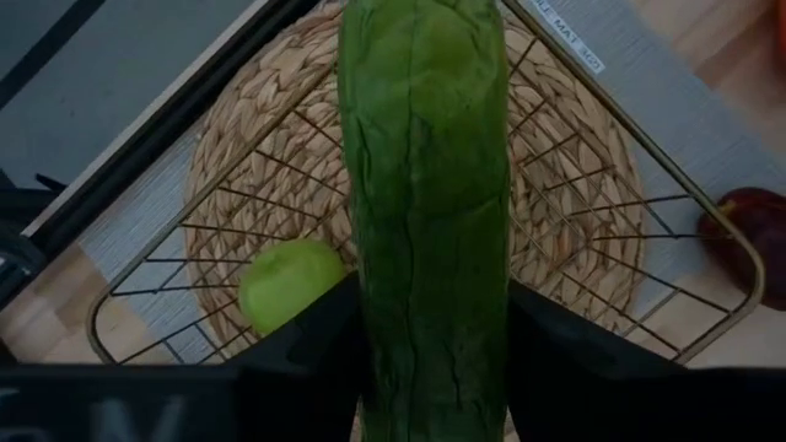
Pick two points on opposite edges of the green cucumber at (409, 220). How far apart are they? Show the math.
Physical size ~ 3.0 cm
Edges: (352, 221), (509, 219)
Apparent size = sqrt((509 - 352)**2 + (221 - 219)**2) = 157 px
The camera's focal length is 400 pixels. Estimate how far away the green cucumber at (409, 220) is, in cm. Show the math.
Depth = focal length * physical size / apparent size = 400 * 3.0 / 157 = 7.6 cm
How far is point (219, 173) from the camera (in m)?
0.27
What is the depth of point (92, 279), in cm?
36.4
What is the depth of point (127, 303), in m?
0.36
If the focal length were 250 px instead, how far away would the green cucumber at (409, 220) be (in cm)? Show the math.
Depth = focal length * physical size / apparent size = 250 * 3.0 / 157 = 4.8 cm
